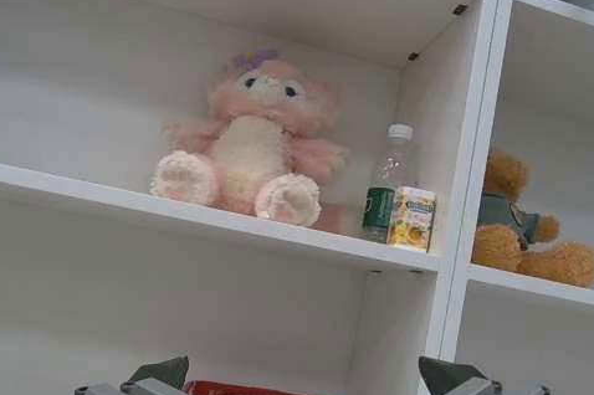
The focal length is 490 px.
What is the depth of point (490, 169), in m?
0.720
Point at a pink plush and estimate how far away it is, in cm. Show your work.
Position in the image: (255, 160)
Edge pixels: (187, 121), (346, 154)
Span in the image = sqrt((346 - 187)^2 + (154 - 121)^2) = 162 px
True span: about 21.8 cm
Distance from the camera = focal length * true span / span in the image = 490 * 21.8 / 162 = 65.9 cm
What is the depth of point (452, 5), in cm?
61.7
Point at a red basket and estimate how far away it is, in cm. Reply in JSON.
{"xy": [219, 394], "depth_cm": 72.9}
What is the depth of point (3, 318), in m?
0.698
